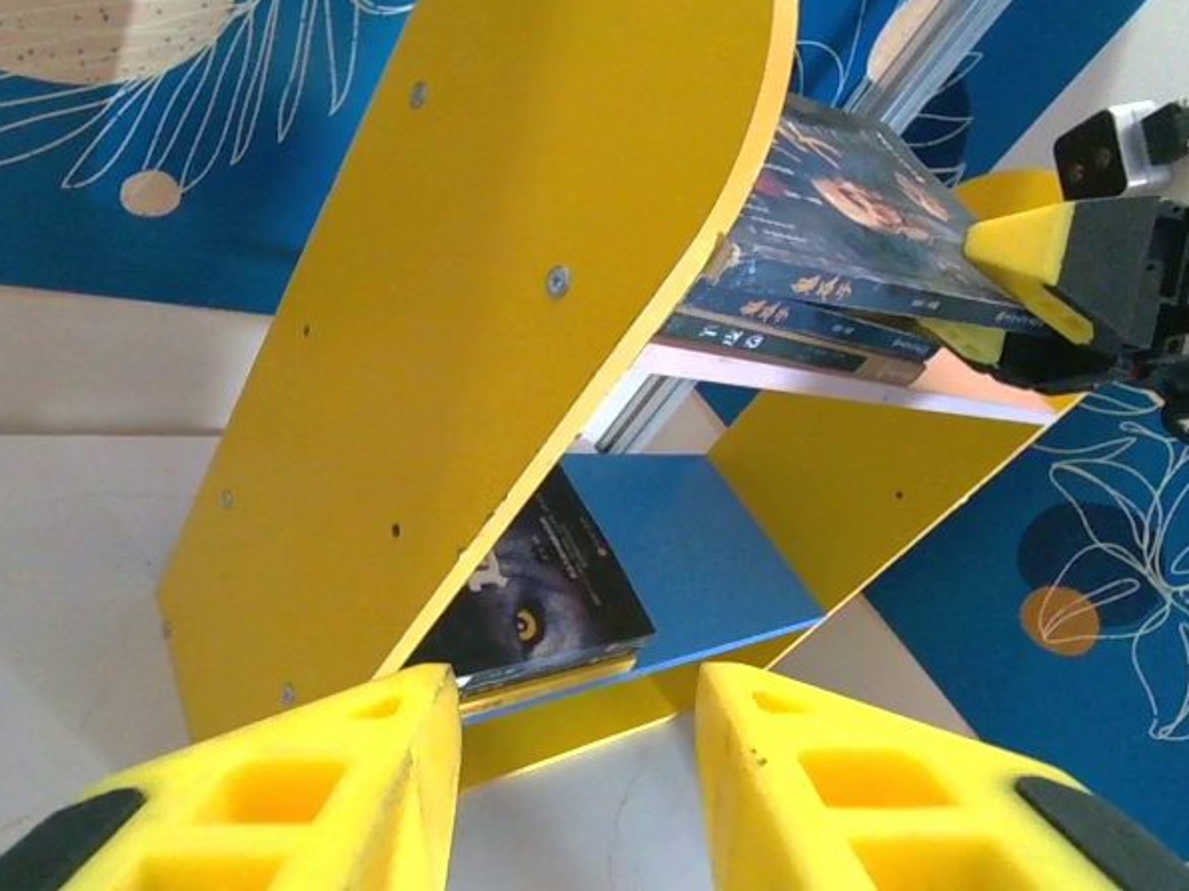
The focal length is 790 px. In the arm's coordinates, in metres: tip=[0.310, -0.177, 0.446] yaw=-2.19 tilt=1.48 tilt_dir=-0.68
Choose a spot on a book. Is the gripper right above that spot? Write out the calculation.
Book: pixel (548, 606)
Spot straight below the gripper: below the image
Error right in the image ≈ 0.123 m
Error up in the image ≈ 0.277 m
Image right, in the arm's axes = (cos(yaw), sin(yaw)) = (cos(-2.19), sin(-2.19)) = (-0.580, -0.814)
Image up, in the arm's axes = (-sin(yaw), cos(yaw)) = (0.814, -0.580)
Move = error right × image right + error up × image up = 0.123 × (-0.580, -0.814) + 0.277 × (0.814, -0.580) = (0.154, -0.261) m
Target = tip + move = (0.310, -0.177) + (0.154, -0.261) = (0.464, -0.438) m
Distance to move = √(0.154² + (-0.261)²) = 0.303 m
Lined up (within 0.02 m)? 0.303 ≥ 0.02, so no
